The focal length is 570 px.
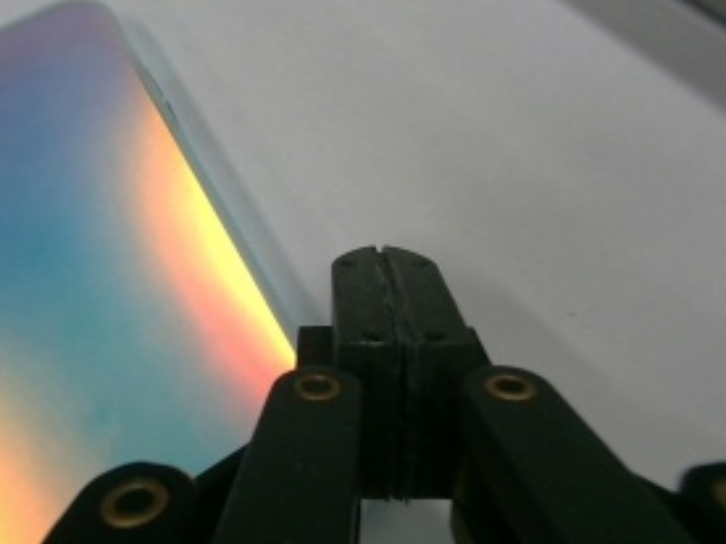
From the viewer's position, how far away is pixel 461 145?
13.7 cm

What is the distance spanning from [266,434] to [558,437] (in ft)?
0.103

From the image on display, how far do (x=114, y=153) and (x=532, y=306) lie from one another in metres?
0.102

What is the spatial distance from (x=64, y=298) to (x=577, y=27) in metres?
0.144

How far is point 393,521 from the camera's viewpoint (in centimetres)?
9.1

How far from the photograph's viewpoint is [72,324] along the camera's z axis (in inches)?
4.66

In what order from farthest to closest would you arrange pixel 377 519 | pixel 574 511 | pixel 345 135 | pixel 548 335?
pixel 345 135, pixel 548 335, pixel 377 519, pixel 574 511

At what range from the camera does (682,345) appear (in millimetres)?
117

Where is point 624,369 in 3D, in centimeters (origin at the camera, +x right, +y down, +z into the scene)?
(5.1, 1.9, 11.5)

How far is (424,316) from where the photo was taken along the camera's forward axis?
0.082 metres

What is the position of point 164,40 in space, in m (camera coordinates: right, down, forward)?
(-0.055, -0.064, 0.152)

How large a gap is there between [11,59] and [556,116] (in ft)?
0.468

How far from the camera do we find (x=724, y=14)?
0.145m

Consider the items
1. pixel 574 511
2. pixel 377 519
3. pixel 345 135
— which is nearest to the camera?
pixel 574 511

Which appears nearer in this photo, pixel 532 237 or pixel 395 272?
pixel 395 272

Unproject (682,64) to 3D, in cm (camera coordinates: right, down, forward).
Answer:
(8.0, -5.2, 14.7)

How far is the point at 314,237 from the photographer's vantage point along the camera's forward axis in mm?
127

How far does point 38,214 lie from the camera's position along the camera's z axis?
12.8 cm

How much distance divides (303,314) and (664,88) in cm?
10.5

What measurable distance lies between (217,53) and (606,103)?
0.100 meters

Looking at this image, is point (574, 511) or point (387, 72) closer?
point (574, 511)

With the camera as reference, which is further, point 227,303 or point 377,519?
point 227,303

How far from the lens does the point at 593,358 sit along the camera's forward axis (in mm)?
116
